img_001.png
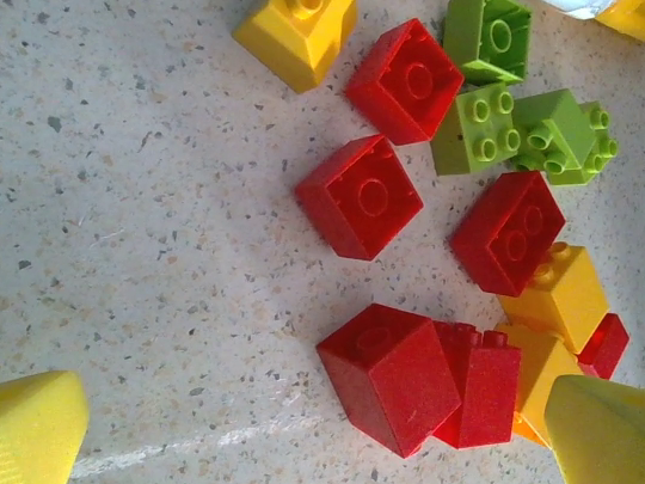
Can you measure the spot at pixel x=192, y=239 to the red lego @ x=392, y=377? approx. 7.9 centimeters
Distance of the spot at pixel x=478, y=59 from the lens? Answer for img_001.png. approx. 18.1 centimeters
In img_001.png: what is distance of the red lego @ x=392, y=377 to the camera approx. 15.6 centimeters
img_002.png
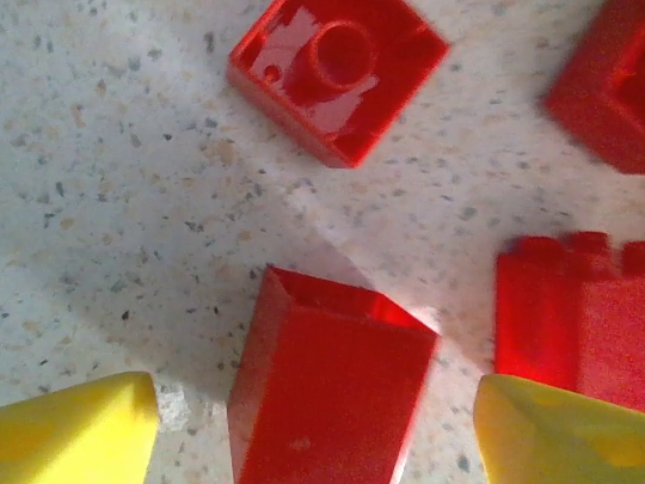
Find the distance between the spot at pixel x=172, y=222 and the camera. approx. 10.6 centimeters
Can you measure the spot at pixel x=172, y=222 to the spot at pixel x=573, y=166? approx. 10.9 centimeters
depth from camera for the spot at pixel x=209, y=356 approx. 11.3 centimeters
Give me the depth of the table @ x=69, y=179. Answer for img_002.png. approx. 9.9 centimeters
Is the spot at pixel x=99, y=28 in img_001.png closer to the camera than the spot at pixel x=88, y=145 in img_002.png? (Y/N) N
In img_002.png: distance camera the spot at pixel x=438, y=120 approx. 11.8 centimeters
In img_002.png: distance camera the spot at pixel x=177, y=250 approx. 10.7 centimeters
